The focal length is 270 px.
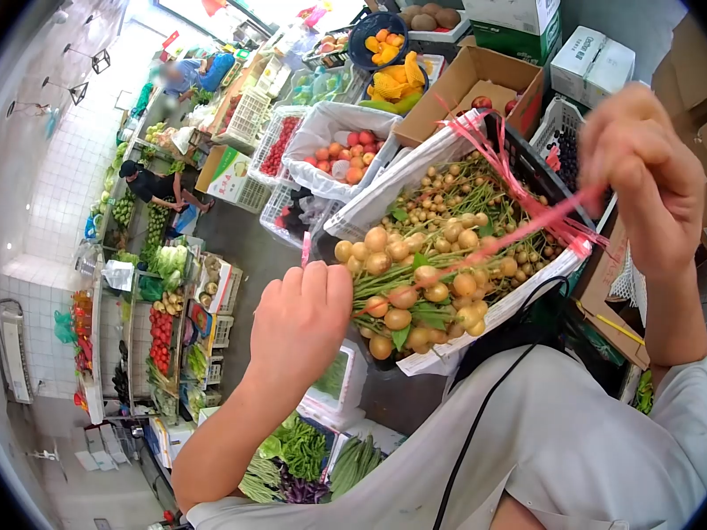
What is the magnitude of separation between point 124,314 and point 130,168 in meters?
1.511

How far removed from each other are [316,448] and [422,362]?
1.134 m

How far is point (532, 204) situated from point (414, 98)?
0.901 metres

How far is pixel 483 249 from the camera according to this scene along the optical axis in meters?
0.274

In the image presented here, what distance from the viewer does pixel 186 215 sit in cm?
337.7

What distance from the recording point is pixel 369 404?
1565mm

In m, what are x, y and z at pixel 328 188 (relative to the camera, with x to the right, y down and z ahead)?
(-0.093, -0.278, 0.956)

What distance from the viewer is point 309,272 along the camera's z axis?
0.243 m

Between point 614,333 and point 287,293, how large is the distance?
909mm

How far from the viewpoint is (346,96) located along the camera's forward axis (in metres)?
1.217

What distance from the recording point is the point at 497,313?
391mm

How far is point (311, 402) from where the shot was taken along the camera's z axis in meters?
1.583

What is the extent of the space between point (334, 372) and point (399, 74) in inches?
66.66

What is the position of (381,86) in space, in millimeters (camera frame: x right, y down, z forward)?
(122, -817, 1041)

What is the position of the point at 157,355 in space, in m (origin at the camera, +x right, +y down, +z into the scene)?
(-2.099, 0.958, 2.217)

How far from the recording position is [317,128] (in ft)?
3.753

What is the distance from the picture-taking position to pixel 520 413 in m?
0.236
